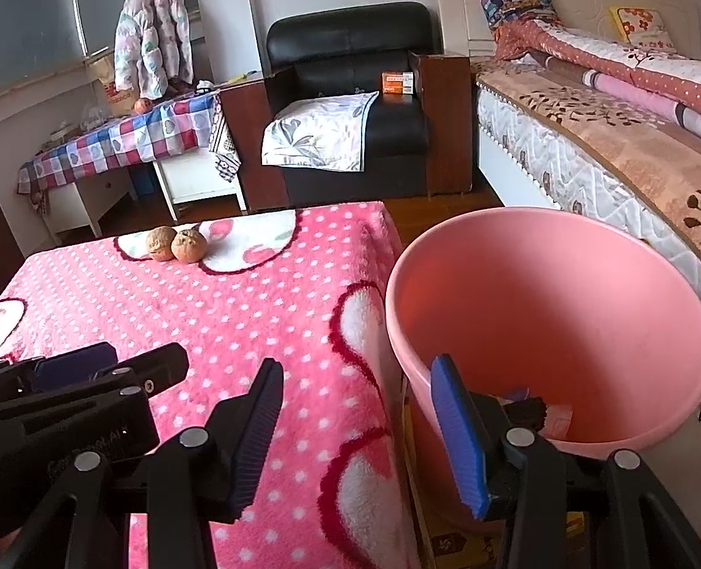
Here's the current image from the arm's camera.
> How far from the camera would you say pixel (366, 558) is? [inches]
Approx. 5.2 in
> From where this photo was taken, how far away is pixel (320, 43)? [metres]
Approx. 1.511 m
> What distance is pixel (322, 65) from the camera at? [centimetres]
Approx. 154.3 cm
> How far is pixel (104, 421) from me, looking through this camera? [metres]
Approx. 0.085 m
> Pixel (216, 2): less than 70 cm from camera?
No
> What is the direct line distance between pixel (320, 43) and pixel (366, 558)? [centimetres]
Approx. 186.3 cm
